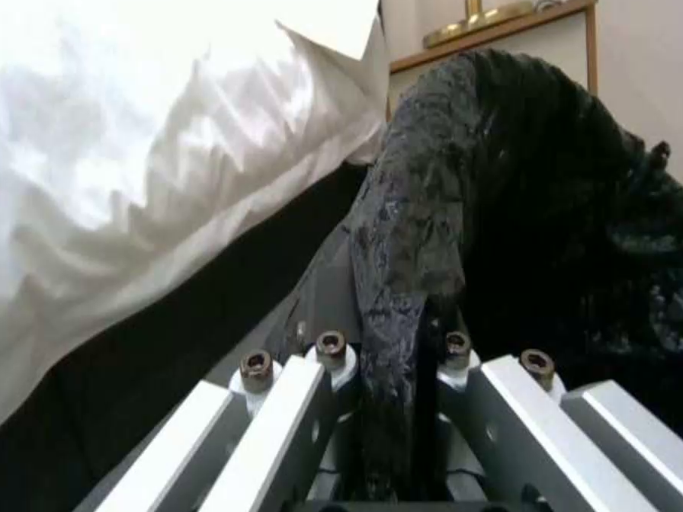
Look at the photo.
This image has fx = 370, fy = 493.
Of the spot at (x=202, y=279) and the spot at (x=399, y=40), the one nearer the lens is the spot at (x=202, y=279).
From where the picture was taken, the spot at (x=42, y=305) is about 26.8 cm away.
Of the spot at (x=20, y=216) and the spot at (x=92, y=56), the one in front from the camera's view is the spot at (x=20, y=216).
